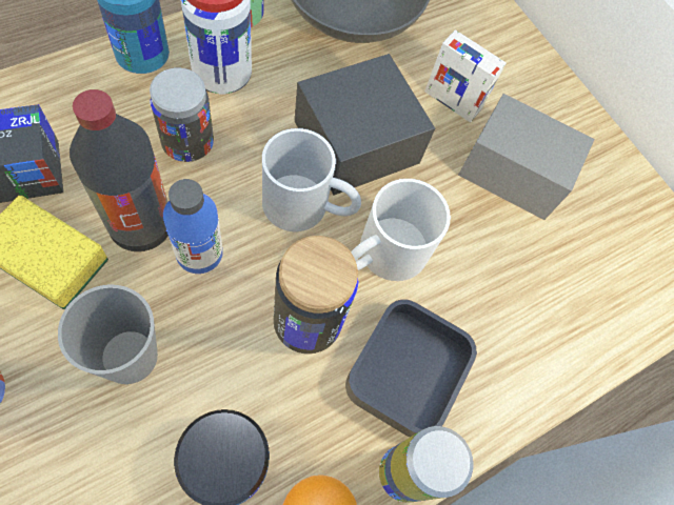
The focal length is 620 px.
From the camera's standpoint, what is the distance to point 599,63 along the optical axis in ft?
2.597

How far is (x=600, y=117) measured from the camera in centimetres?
80.4

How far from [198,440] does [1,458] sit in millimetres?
183

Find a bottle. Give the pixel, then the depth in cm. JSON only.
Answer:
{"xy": [193, 227], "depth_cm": 56.9}

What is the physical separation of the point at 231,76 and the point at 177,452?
16.53 inches

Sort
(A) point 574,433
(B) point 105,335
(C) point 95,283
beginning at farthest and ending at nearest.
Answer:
(A) point 574,433 → (C) point 95,283 → (B) point 105,335

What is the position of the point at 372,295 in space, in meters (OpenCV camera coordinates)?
(0.038, 0.046, 0.671)

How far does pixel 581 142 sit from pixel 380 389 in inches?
13.97

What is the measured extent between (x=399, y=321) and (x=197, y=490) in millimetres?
260

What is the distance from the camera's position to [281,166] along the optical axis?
0.690 meters

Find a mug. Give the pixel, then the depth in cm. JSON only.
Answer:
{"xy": [404, 223], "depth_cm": 70.6}

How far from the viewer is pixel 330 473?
59.3 cm

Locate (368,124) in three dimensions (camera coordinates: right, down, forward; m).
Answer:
(0.034, -0.138, 0.669)

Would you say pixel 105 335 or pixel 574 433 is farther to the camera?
pixel 574 433

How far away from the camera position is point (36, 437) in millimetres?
577

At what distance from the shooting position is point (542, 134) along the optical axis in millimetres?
692

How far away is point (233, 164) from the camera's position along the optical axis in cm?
71.6

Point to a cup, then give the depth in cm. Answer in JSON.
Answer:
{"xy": [110, 334], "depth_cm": 60.8}

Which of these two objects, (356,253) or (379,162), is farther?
(379,162)

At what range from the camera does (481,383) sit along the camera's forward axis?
645 millimetres
